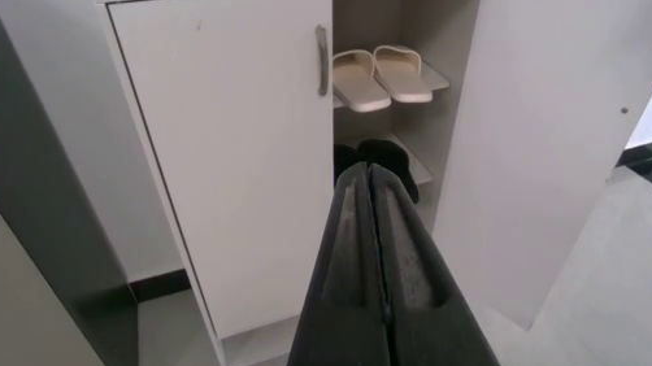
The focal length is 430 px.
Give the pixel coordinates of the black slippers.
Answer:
(390, 158)

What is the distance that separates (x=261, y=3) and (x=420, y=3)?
33.3 centimetres

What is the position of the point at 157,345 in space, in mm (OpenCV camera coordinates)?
(-326, 318, 820)

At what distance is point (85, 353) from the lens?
2.032 ft

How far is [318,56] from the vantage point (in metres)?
0.472

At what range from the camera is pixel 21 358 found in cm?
58.1

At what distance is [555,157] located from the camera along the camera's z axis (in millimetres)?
524

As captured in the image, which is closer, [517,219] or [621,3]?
[621,3]

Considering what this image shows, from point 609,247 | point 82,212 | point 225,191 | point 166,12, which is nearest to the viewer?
point 166,12

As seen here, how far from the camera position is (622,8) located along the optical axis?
415mm

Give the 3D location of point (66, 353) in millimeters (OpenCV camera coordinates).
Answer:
(-372, 246, 606)

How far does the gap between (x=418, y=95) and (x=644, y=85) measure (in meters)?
0.249

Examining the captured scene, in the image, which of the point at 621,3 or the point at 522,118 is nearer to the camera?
the point at 621,3

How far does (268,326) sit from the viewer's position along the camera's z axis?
83.7cm

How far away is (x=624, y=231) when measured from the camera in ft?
3.398

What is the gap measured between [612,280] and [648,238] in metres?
0.194

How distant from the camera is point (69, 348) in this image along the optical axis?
601mm

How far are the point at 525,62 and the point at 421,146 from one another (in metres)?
0.256
